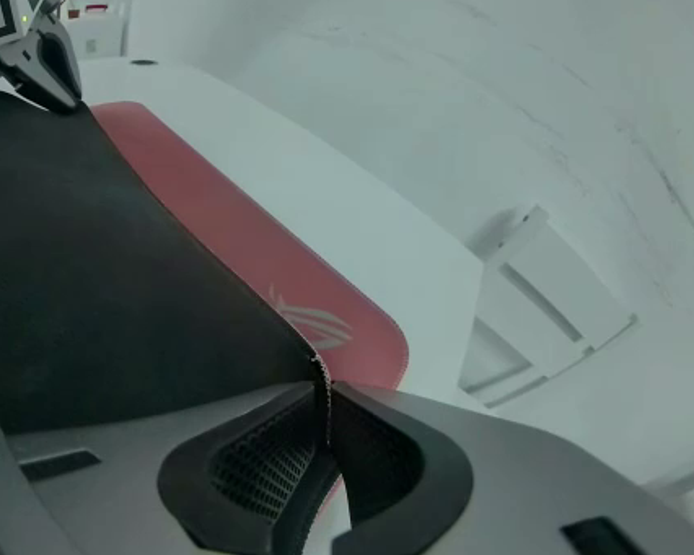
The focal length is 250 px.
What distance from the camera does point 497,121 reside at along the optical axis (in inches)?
13.81

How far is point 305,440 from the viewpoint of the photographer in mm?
99

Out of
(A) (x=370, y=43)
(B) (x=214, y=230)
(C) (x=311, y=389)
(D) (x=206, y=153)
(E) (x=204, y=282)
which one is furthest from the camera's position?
(A) (x=370, y=43)

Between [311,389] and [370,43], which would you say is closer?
[311,389]

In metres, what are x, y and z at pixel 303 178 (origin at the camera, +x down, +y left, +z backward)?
(-0.109, 0.047, -0.253)

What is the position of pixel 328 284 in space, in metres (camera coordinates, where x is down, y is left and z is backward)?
(0.005, 0.013, -0.168)

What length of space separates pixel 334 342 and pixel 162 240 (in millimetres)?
126

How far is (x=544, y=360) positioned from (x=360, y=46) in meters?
0.786

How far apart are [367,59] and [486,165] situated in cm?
30.9

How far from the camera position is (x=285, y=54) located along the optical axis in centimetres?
42.5

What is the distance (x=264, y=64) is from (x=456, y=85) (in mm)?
450

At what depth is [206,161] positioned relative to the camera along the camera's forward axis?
19.4 cm

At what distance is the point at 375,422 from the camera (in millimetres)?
80

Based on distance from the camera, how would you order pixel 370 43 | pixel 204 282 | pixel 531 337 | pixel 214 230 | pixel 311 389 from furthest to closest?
pixel 531 337, pixel 370 43, pixel 214 230, pixel 204 282, pixel 311 389

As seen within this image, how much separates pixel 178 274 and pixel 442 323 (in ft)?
0.658

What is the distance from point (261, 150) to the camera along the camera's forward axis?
256 millimetres

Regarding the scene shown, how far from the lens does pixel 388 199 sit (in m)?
0.306

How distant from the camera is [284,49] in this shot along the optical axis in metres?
0.420

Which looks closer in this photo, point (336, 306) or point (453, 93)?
point (336, 306)

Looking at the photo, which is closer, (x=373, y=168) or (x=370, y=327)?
(x=370, y=327)

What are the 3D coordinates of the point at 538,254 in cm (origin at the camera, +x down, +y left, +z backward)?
(-3.6, -34.9, -38.8)

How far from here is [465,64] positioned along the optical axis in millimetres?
319

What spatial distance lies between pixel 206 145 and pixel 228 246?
157 millimetres
